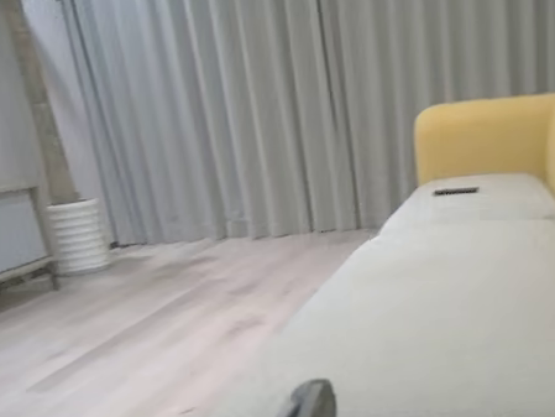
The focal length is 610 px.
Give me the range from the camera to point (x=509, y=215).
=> Around 157 cm.
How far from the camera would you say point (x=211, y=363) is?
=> Around 185 cm.
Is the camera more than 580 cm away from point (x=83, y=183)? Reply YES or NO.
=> NO.
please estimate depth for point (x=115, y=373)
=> Around 191 cm.
